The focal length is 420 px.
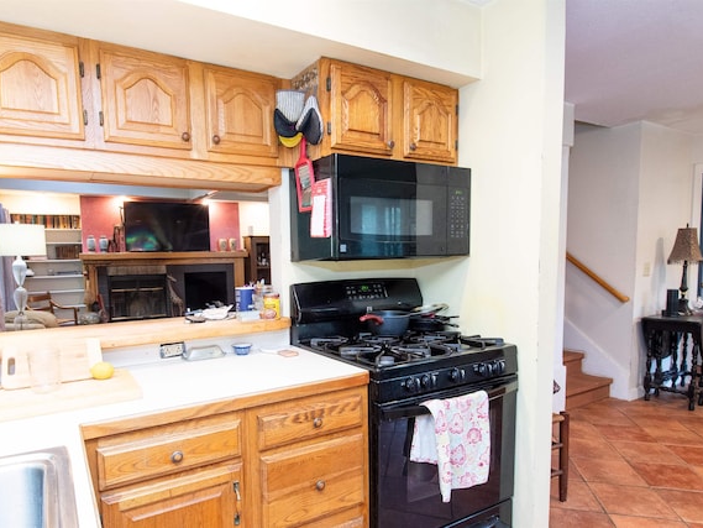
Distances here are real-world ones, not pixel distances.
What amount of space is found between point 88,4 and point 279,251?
1.15 metres

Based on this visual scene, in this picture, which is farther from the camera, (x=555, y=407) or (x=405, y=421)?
(x=555, y=407)

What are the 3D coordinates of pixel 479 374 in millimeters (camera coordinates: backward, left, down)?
(-1705, -518, 443)

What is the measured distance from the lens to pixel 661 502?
2215 mm

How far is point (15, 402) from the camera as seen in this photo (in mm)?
1227

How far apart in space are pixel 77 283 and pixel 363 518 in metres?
7.00

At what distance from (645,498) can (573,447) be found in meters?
0.59

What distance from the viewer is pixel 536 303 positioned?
1755 mm

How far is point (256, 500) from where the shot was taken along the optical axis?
1366 millimetres

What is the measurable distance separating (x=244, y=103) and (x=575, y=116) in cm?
280

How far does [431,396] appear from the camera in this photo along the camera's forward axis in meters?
1.58

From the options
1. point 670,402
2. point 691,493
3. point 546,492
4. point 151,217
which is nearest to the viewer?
point 546,492

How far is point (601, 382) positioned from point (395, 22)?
3453 millimetres

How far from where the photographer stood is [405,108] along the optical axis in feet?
6.23

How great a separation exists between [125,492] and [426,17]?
6.59 feet

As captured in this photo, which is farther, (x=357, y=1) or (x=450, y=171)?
(x=450, y=171)

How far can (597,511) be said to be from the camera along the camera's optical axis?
2156 mm

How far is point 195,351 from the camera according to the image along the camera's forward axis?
179cm

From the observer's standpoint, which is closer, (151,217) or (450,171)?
(450,171)

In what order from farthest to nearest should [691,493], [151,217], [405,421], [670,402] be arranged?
1. [151,217]
2. [670,402]
3. [691,493]
4. [405,421]

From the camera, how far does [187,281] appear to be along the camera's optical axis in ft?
22.0

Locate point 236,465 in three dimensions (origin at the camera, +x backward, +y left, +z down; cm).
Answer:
(-133, 36, 63)

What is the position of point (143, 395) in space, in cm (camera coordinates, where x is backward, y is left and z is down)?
(-134, 66, 41)
